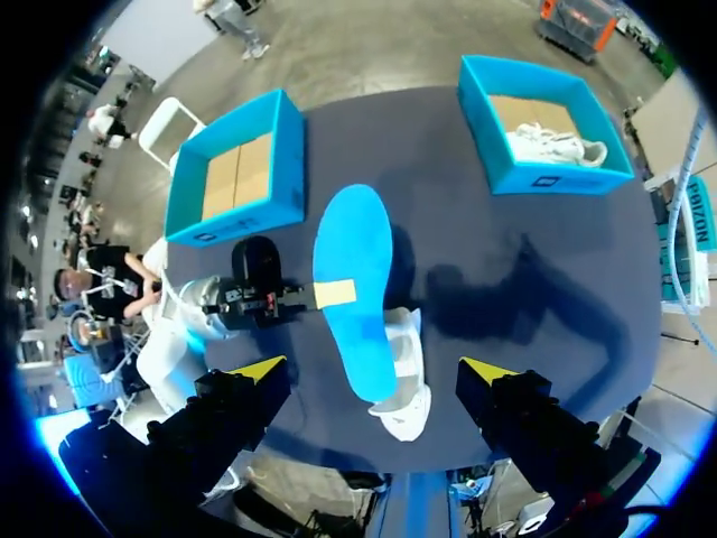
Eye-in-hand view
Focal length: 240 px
- Please report the distance between the lens and the point at <305, 80>. Answer in m.
- 1.40 m.
- Along the viewing direction, how far away is the point at <553, 173>? Answer in m.
- 0.30 m.
- Find the depth of the point at <297, 348>. Answer in m.
- 0.49 m.
- Please tell me the depth of the point at <448, 214> as seen from the camera. Answer in m.
- 0.45 m.
- is the camera less than 0.3 m away from the point at <393, 103>
True or false?
- False.
- Tell me the distance from the viewpoint to the point at <296, 418>. Answer in m.
- 0.49 m.
